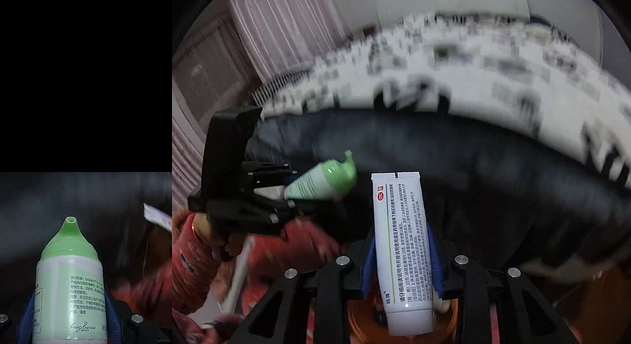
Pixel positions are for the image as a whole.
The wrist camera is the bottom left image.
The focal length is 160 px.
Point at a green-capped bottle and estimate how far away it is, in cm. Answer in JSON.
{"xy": [69, 302], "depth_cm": 8.8}
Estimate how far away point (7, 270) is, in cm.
13.6
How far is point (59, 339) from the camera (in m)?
0.078
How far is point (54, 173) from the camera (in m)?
0.142
